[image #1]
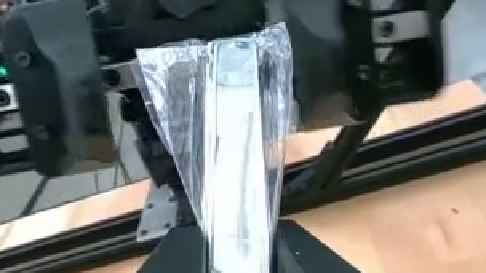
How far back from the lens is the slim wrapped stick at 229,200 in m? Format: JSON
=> {"answer_m": 0.095}
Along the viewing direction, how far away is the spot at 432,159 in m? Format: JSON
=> {"answer_m": 0.576}
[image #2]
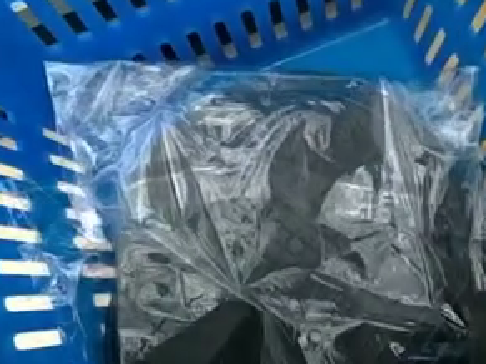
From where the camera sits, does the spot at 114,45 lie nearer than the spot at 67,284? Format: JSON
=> {"answer": false}
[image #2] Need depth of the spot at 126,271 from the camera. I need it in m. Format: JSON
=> {"answer_m": 0.110}
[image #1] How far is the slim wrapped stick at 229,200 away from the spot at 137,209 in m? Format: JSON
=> {"answer_m": 0.623}
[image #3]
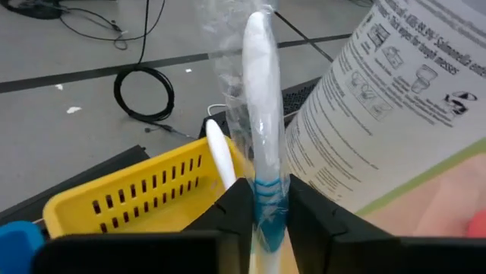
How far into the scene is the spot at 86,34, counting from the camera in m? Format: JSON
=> {"answer_m": 1.481}
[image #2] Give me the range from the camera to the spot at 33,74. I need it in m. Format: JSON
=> {"answer_m": 0.136}
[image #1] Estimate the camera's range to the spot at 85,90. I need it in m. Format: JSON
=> {"answer_m": 0.163}
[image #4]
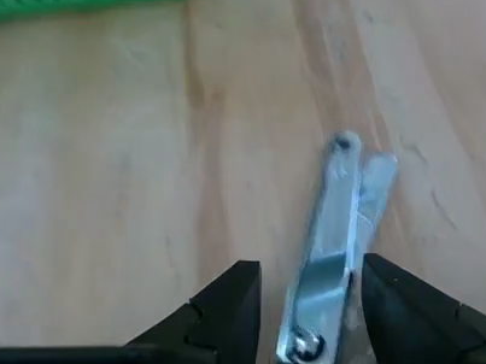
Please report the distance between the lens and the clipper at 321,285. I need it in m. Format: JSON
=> {"answer_m": 0.111}
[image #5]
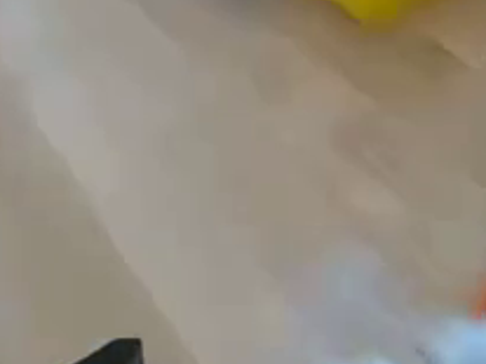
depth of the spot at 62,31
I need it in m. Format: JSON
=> {"answer_m": 0.471}
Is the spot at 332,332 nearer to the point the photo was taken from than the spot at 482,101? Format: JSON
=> {"answer": true}
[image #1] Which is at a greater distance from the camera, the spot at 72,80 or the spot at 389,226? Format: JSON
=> {"answer": "spot at 389,226"}
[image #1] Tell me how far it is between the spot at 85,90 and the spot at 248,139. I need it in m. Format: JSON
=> {"answer_m": 0.084}
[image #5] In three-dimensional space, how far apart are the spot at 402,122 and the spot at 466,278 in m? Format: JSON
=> {"answer_m": 0.090}
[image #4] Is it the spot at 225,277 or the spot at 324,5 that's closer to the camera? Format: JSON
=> {"answer": "spot at 225,277"}
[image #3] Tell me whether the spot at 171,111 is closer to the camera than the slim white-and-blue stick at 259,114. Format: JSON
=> {"answer": false}
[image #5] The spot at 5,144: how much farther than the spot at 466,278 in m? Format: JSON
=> {"answer_m": 0.128}
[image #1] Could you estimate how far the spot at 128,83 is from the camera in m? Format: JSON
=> {"answer_m": 0.186}
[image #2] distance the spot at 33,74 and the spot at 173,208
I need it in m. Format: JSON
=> {"answer_m": 0.053}
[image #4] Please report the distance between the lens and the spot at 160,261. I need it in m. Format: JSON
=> {"answer_m": 0.126}
